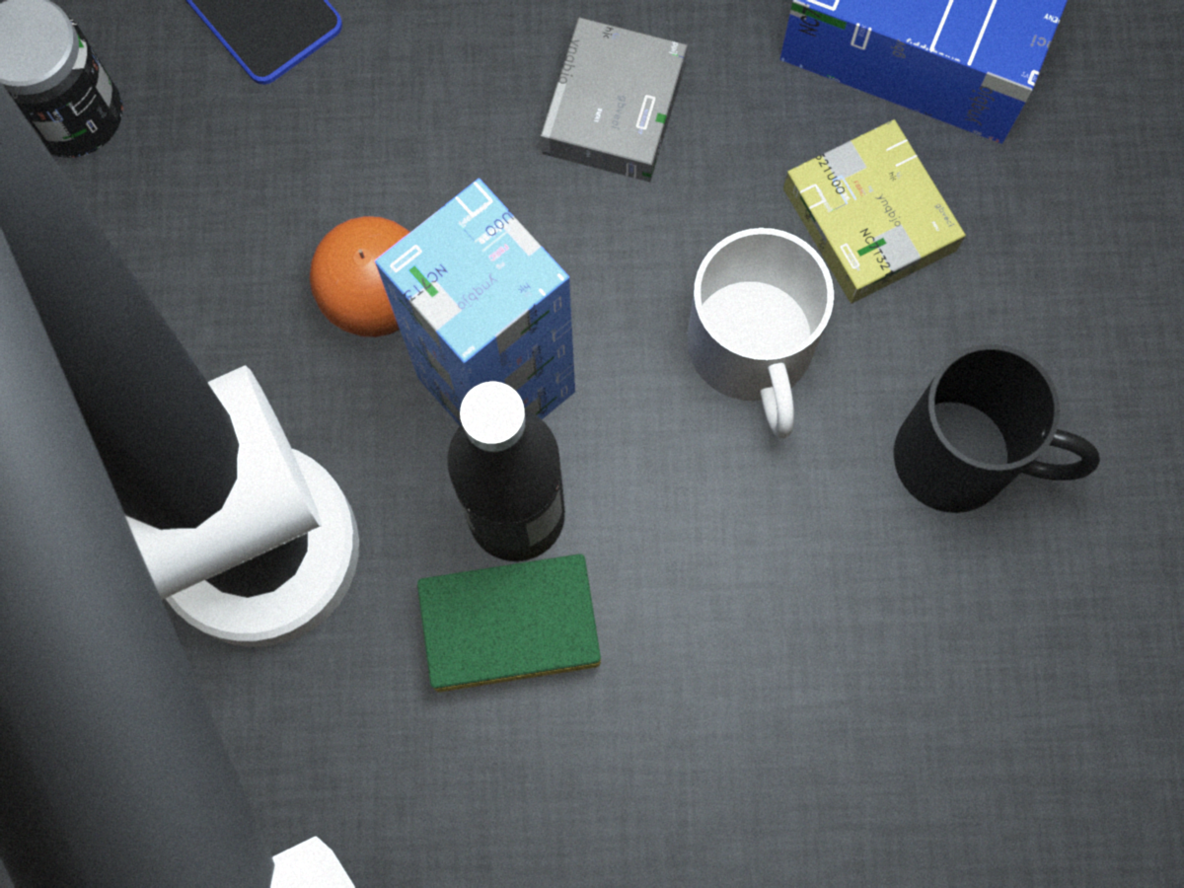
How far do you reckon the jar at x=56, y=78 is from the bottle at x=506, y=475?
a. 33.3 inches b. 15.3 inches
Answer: b
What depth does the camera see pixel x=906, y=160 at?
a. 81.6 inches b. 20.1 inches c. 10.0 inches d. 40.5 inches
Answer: d
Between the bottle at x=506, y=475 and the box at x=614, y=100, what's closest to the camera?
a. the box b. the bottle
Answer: b
